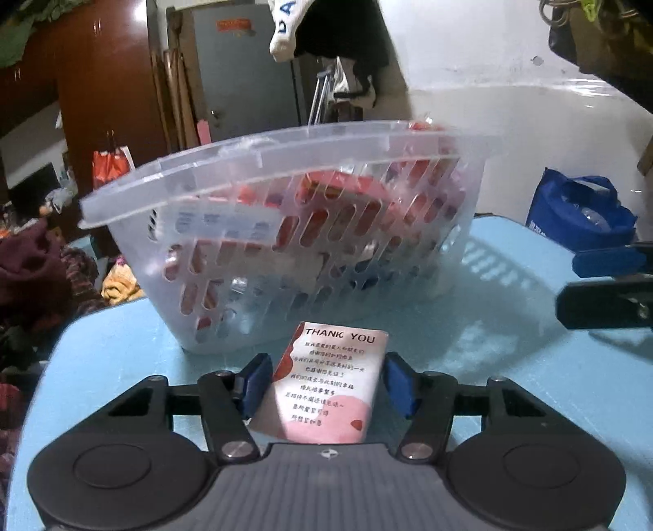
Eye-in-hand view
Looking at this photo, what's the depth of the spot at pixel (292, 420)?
Roughly 11 cm
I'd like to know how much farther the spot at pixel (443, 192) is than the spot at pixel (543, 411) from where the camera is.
Roughly 13 cm
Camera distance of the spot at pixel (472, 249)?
Roughly 31 cm
